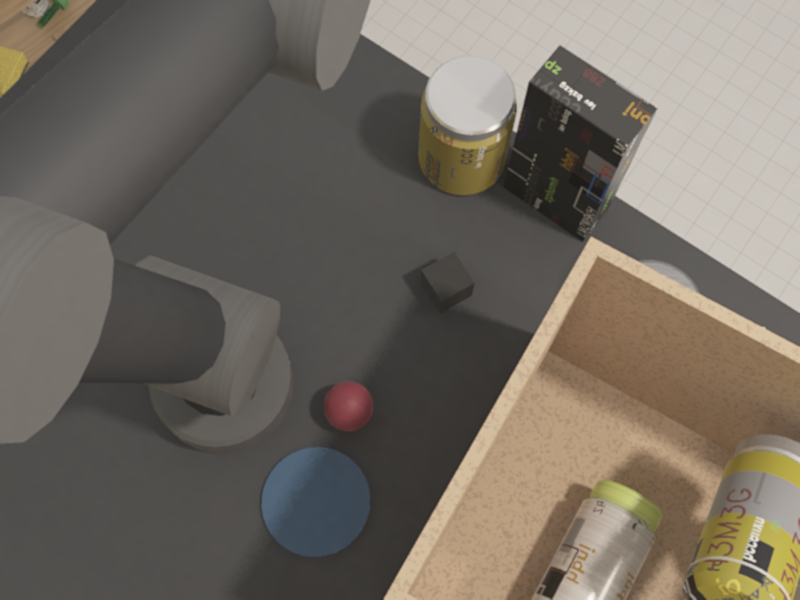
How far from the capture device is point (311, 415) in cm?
83.6

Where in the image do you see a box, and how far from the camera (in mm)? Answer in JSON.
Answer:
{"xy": [575, 142], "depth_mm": 762}

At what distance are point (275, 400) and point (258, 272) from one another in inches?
5.07

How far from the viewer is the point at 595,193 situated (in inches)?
31.64

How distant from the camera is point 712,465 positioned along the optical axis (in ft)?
2.70

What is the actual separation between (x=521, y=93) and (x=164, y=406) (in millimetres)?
1325

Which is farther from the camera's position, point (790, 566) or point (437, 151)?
point (437, 151)

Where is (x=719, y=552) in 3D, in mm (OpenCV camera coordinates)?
(198, 157, 628)

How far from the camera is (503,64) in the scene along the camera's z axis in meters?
1.98

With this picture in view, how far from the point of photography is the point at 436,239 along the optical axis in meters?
0.89

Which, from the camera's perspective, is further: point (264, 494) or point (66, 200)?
point (264, 494)

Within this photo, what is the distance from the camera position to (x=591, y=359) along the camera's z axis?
815 mm

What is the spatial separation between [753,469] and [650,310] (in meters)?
0.12

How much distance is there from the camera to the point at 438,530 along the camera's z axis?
0.59 metres

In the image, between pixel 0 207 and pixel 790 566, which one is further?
pixel 790 566

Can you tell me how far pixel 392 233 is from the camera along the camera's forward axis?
35.03 inches

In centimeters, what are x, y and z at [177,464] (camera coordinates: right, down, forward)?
(-18.1, 13.3, 82.2)

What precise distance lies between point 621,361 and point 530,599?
0.20 meters
